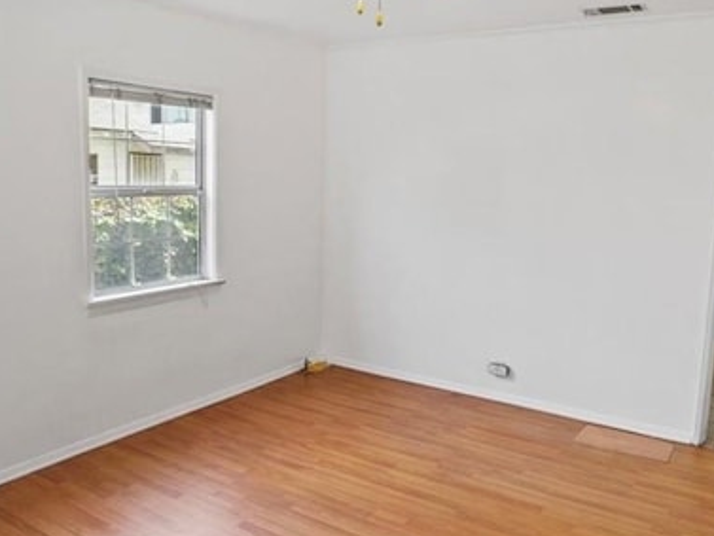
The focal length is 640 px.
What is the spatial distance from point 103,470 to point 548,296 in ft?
9.45

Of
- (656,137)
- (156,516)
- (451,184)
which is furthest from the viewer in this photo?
(451,184)

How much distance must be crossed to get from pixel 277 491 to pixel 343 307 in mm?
2160

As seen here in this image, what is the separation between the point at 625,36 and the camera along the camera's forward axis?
12.3ft

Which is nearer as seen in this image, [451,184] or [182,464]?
[182,464]

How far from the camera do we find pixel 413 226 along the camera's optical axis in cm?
473

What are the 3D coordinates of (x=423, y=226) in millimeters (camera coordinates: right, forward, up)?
(495, 4683, 309)

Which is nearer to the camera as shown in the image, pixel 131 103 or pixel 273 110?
pixel 131 103

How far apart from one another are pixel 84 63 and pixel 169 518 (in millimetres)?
2345

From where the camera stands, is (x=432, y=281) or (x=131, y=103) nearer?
(x=131, y=103)

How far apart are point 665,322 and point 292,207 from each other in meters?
2.71

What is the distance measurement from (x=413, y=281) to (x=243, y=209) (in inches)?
53.8

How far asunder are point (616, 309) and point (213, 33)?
3105mm

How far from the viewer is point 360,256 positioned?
5.04 m

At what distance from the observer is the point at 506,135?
13.9ft

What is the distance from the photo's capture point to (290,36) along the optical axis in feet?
15.0

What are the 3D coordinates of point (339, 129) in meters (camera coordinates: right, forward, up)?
(-0.13, 5.00, 1.09)

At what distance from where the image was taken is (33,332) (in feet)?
10.9

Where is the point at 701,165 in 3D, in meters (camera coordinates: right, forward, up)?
(1.98, 3.59, 0.59)

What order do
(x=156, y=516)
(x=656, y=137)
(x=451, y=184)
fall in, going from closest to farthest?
(x=156, y=516) → (x=656, y=137) → (x=451, y=184)

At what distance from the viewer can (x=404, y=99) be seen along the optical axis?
183 inches

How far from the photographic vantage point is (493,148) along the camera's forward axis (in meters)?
4.30

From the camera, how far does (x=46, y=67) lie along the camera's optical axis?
10.6 ft
